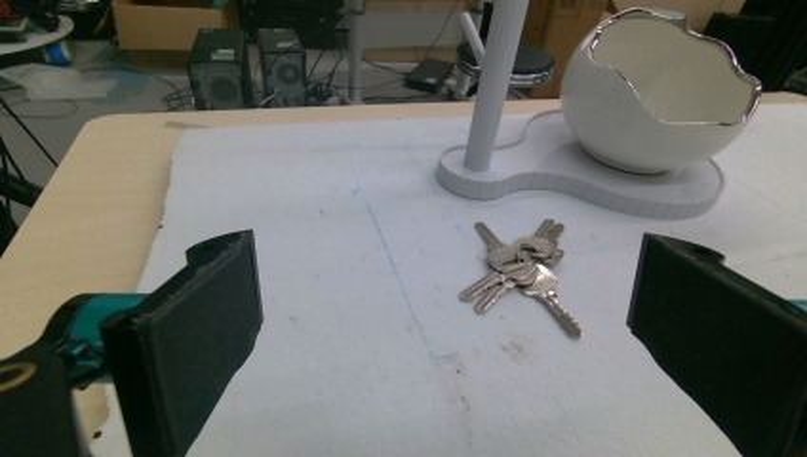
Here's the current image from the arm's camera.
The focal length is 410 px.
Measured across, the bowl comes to 12.9 centimeters.
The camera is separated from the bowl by 36.5 centimeters.
